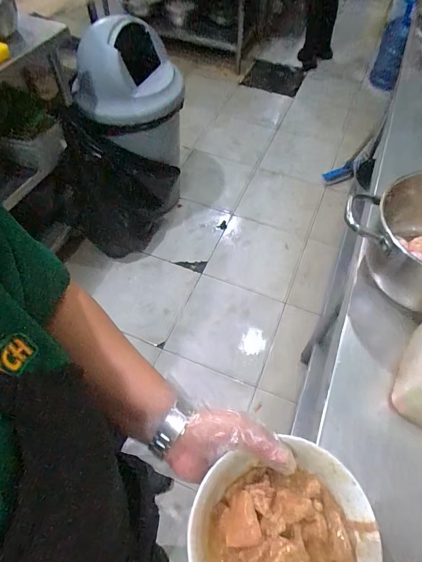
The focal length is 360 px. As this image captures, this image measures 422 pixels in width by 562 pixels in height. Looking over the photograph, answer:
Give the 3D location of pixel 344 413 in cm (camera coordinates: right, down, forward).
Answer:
(18.6, 18.5, 49.6)

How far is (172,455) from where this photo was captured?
0.353 metres

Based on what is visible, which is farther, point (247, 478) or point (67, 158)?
point (67, 158)

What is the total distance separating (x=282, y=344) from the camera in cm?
158.5

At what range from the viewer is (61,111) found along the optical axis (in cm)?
155.7

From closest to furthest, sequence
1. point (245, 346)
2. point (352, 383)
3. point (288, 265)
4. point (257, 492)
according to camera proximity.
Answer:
point (257, 492), point (352, 383), point (245, 346), point (288, 265)

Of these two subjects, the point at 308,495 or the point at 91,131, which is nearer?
the point at 308,495

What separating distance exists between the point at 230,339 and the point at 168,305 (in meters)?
0.349

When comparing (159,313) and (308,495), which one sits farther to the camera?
(159,313)

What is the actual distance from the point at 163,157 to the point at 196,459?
167.4 cm

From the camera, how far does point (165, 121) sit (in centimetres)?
162.2

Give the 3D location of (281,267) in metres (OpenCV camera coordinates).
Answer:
(0.355, -0.066, 1.791)

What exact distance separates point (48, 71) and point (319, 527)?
1757 millimetres

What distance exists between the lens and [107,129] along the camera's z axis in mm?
1651

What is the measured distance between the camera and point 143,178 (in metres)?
1.827

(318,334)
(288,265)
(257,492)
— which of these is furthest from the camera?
(288,265)

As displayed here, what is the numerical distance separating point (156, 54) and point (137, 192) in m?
0.672

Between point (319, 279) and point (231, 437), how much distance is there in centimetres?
146.6

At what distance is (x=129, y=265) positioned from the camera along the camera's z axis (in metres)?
1.880

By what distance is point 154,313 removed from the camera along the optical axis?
5.717 feet

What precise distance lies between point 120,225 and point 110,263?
20.5 cm

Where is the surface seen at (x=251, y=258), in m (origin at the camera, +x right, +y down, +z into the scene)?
(0.207, -0.113, 1.800)

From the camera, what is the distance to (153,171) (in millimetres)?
1820
